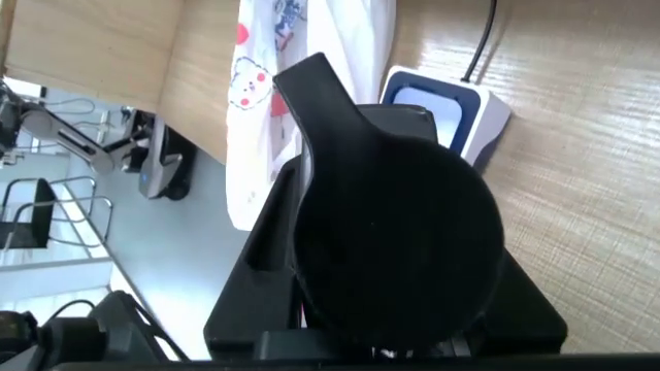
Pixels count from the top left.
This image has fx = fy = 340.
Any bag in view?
yes
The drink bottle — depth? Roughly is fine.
I'd need a view that shows the drink bottle, and this one doesn't.
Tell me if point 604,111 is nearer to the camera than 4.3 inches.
no
